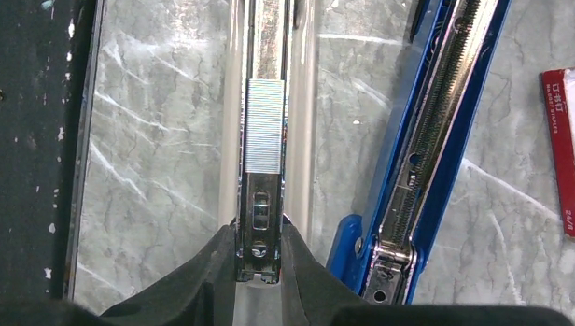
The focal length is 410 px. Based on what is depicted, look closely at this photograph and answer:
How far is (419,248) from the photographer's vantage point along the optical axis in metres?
0.145

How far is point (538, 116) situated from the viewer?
0.534ft

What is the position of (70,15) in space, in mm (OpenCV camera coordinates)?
(-86, -59, 160)

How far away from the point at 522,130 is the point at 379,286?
0.085 meters

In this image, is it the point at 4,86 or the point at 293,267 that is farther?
the point at 4,86

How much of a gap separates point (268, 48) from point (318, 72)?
3.3cm

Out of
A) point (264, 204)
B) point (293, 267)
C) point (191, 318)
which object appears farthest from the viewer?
point (264, 204)

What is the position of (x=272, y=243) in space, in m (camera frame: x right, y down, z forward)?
(-0.005, 0.028, 0.138)

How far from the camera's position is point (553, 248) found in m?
0.168

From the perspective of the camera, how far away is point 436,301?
0.171m

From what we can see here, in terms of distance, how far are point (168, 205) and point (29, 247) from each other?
6.5 centimetres

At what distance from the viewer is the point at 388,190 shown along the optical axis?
0.478 ft

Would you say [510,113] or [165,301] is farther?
[510,113]

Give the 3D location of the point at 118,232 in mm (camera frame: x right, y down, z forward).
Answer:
(-73, 30, 170)

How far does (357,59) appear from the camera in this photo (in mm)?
162

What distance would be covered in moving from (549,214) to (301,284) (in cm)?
13.1

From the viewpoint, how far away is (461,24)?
0.448ft

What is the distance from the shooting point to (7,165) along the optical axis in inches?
6.54

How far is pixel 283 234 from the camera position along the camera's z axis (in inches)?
5.13

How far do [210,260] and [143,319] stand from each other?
0.039 meters

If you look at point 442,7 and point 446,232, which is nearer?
point 442,7

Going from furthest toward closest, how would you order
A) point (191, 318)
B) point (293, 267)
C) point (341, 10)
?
1. point (341, 10)
2. point (293, 267)
3. point (191, 318)

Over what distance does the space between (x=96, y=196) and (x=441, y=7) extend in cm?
15.1
